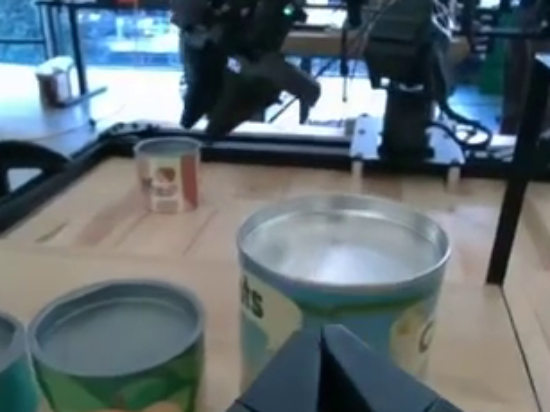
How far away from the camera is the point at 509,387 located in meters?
0.258

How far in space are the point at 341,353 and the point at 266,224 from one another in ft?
0.372

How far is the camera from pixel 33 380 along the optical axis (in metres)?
0.248

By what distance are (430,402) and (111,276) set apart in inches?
12.47

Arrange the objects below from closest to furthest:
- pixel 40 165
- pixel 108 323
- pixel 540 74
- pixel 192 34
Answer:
pixel 108 323 → pixel 540 74 → pixel 192 34 → pixel 40 165

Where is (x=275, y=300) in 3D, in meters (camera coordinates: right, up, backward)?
(0.000, -0.028, -0.169)

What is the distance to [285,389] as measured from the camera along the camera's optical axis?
76 mm

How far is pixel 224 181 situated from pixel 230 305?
0.335 meters

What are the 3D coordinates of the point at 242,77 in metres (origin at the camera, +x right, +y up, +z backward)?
(-0.027, 0.106, -0.496)

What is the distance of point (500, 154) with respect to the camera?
0.682 m

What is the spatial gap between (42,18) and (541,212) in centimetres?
414.5

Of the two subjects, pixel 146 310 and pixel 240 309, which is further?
pixel 146 310

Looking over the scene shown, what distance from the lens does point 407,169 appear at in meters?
0.678

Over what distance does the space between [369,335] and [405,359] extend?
0.019 metres

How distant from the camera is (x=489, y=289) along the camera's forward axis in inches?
13.74

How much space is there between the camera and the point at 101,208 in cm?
57.4

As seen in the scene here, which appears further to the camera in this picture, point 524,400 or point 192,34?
point 192,34

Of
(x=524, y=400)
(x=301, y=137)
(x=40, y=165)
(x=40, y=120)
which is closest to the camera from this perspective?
(x=524, y=400)

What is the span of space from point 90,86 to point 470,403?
410.5 centimetres

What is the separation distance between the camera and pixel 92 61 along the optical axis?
163.20 inches

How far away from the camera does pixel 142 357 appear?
20.4 centimetres

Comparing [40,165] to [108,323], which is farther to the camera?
[40,165]

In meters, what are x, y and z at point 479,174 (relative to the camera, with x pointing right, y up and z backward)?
(0.233, 0.035, -0.674)
